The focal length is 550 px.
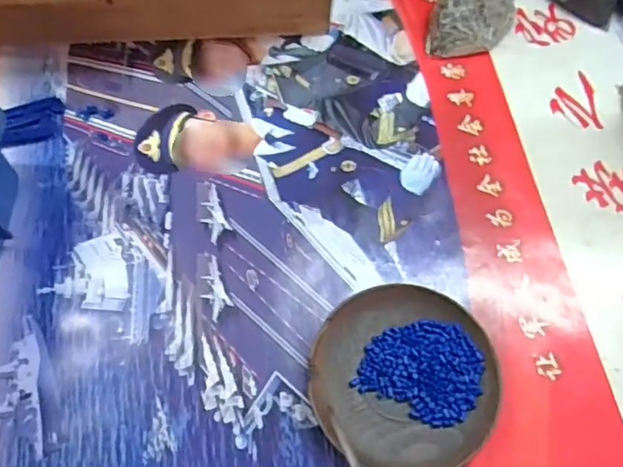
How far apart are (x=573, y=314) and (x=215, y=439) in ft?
0.823

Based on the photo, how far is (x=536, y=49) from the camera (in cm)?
46.8

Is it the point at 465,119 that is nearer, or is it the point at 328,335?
the point at 328,335

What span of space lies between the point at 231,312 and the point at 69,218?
0.444 ft

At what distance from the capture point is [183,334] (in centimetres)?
35.5

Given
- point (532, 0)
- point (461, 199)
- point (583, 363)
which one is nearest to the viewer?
point (583, 363)

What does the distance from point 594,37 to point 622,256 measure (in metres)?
0.208

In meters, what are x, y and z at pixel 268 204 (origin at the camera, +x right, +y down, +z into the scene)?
(-0.031, -0.021, 0.397)

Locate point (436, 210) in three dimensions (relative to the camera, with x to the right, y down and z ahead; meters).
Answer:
(0.093, -0.017, 0.399)

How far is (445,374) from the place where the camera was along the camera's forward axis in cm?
33.7

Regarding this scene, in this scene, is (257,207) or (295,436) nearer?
(295,436)

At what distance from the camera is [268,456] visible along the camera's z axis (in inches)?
12.84

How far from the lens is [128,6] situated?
0.421 m

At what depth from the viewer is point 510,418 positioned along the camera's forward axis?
0.338 m

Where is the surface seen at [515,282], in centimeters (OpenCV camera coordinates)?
(14.4, 3.4, 37.9)

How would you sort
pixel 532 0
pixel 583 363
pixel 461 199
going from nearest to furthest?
pixel 583 363, pixel 461 199, pixel 532 0

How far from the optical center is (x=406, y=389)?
0.336 m

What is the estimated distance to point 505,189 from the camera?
1.350 feet

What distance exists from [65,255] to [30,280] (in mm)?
26

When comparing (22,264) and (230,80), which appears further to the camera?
(230,80)

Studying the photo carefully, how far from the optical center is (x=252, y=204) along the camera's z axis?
0.397 metres

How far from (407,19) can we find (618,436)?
1.182ft

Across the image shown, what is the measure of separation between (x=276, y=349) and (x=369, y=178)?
145mm
